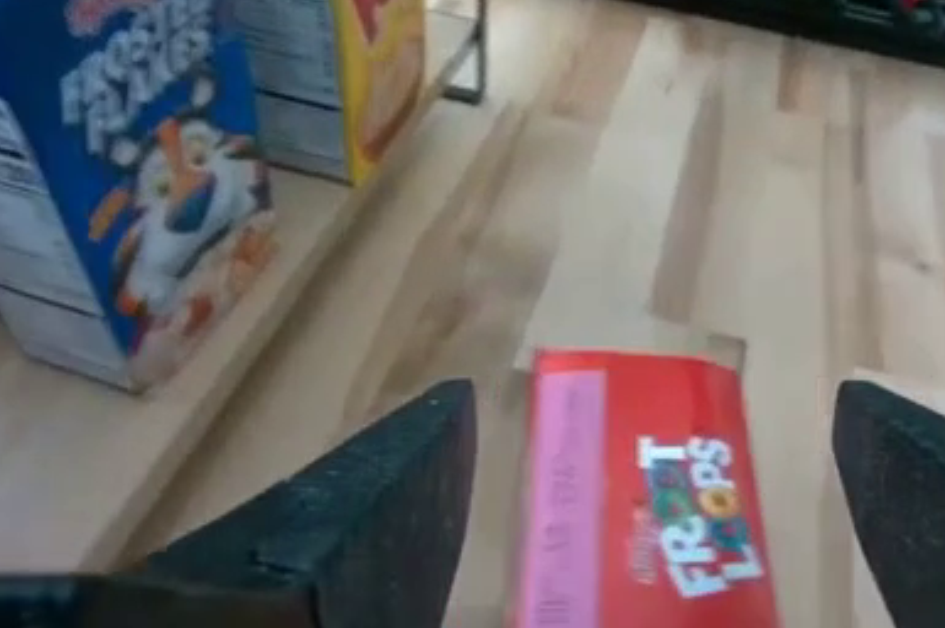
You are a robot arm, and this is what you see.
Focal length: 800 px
Input: In a left-to-right scan of the image, is the red cereal box at pixel (646, 626) met after or before the midpoint?
A. before
B. after
Output: B. after
Input: Poking the red cereal box at pixel (646, 626) so it moves away from the image's vertical centre line: left or right side?
A. left
B. right
Output: A. left
